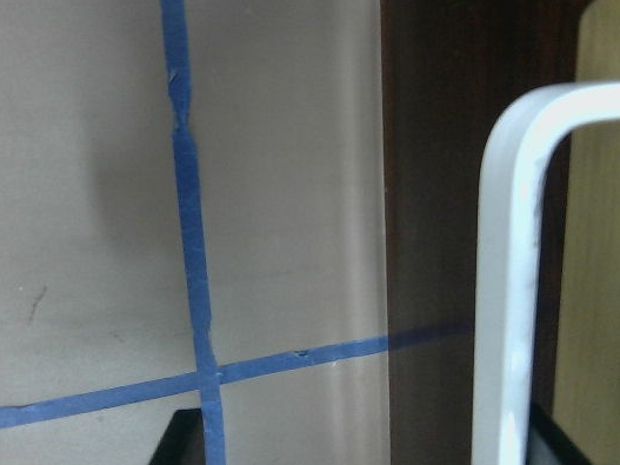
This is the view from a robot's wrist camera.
Seen from the camera, point column 41, row 134 lies at a depth of 22.4 centimeters.
The vector from point column 41, row 134 to the white handle at pixel column 508, row 297 has a length of 19.2 centimeters.
Between point column 152, row 392 and the white handle at pixel column 508, row 297, the more distant from the lens is point column 152, row 392.
From the viewpoint of this photo, point column 81, row 447 is 26.3 centimeters away.
Comparing how far point column 231, row 458 and point column 524, row 183 are from the camera, the farther is point column 231, row 458.
Of point column 338, row 113 and point column 95, row 21, the one in front from the camera's view is point column 95, row 21.
